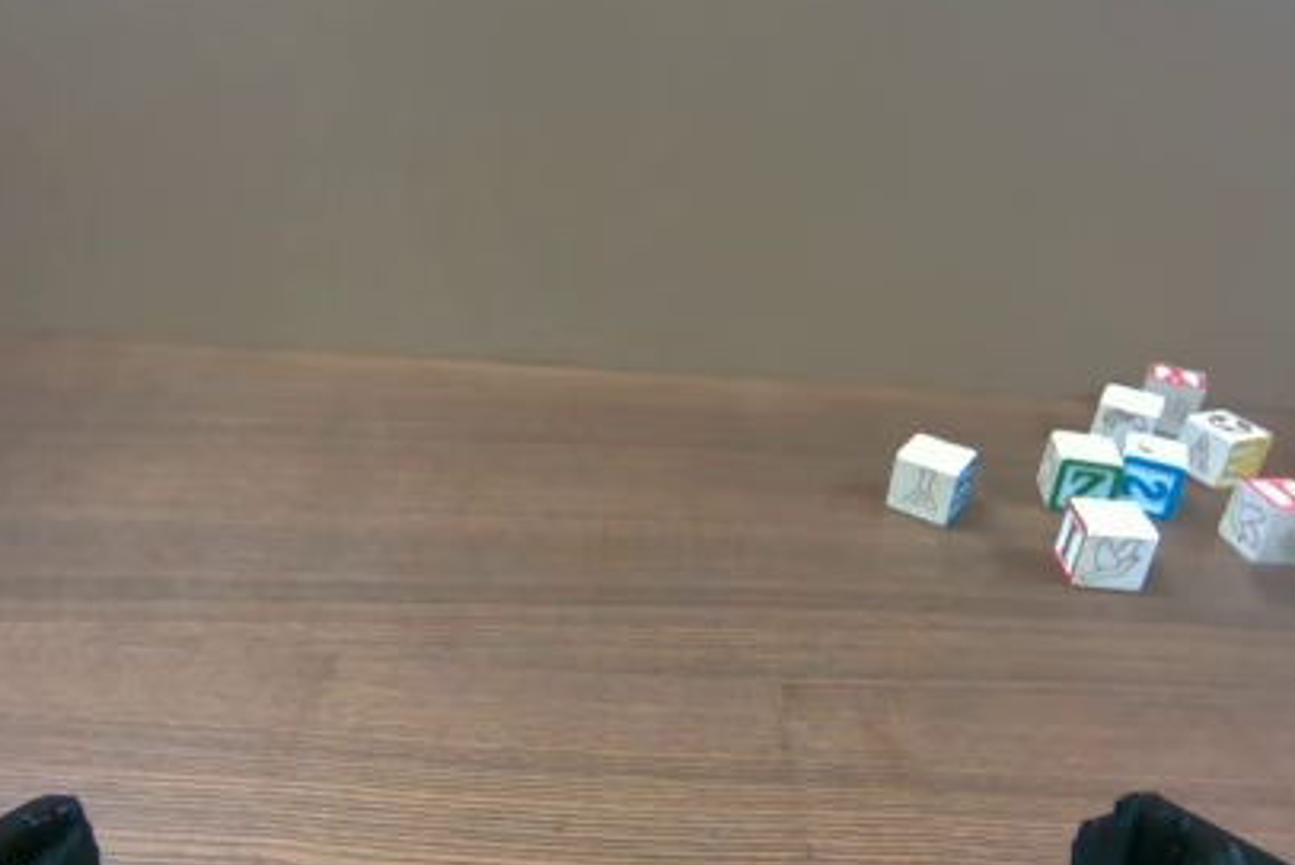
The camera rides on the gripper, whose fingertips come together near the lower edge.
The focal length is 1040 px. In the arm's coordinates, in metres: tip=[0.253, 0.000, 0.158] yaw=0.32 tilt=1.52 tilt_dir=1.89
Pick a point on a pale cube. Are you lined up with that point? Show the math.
Pale cube: pixel (1108, 541)
Spot straight below the gripper: below the picture
Offset right in the picture ≈ 0.226 m
Offset up in the picture ≈ 0.310 m
Picture right, in the arm's axes = (cos(yaw), sin(yaw)) = (cos(0.32), sin(0.32)) = (0.949, 0.315)
Picture up, in the arm's axes = (-sin(yaw), cos(yaw)) = (-0.315, 0.949)
Move = offset right × picture right + offset up × picture up = 0.226 × (0.949, 0.315) + 0.310 × (-0.315, 0.949) = (0.117, 0.365) m
Goal = tip + move = (0.253, 0.000) + (0.117, 0.365) = (0.370, 0.365) m
Distance to move = √(0.117² + 0.365²) = 0.383 m
Lined up (within 0.02 m)? 0.383 ≥ 0.02, so no
